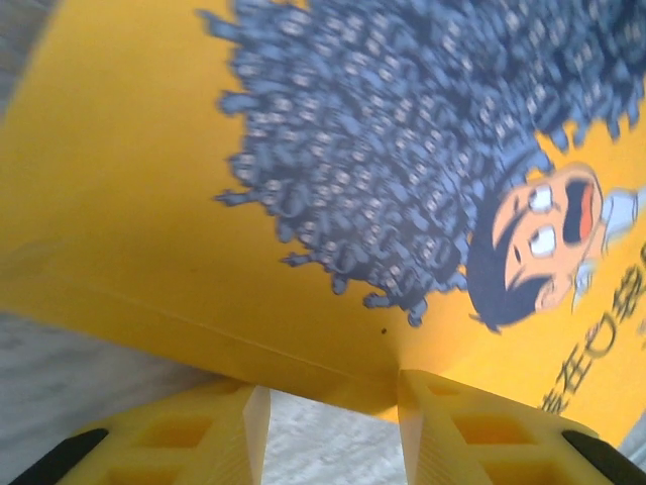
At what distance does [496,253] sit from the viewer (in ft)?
0.312

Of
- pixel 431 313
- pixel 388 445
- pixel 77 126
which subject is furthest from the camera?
pixel 388 445

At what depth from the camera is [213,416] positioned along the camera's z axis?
7.0 centimetres

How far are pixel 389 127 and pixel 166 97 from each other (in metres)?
0.040

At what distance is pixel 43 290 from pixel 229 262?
0.105ft

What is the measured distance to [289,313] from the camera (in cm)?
8.3

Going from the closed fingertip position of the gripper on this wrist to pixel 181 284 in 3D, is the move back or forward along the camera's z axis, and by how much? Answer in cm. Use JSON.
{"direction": "back", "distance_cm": 1.9}

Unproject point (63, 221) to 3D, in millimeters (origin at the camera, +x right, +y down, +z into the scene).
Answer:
(-44, -4, 66)

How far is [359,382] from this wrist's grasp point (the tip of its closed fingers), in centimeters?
0.7

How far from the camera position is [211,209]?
7.1 centimetres

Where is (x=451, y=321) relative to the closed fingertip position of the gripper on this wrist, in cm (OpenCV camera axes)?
(2.9, -1.6, 0.4)

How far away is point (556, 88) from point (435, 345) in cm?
6.5

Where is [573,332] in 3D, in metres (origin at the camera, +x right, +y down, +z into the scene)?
(0.074, 0.027, 0.119)

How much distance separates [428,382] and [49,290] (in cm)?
7.4

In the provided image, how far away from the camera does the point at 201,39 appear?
0.208 feet

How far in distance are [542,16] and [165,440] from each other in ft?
0.358

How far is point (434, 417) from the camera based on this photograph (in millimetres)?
67

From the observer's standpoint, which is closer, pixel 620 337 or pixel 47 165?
pixel 47 165

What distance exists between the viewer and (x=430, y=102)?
7.8cm

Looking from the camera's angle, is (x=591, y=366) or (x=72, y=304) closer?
(x=72, y=304)

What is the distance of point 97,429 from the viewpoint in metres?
0.064

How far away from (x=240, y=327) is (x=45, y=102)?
0.051 meters

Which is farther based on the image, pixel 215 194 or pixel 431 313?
pixel 431 313

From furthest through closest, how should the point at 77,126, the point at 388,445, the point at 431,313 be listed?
the point at 388,445, the point at 431,313, the point at 77,126

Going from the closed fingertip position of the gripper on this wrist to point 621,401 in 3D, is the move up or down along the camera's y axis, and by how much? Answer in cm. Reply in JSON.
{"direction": "down", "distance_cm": 2.4}

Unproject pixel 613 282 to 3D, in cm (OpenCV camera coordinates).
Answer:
(8.6, 1.2, 11.8)

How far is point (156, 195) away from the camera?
0.224 ft
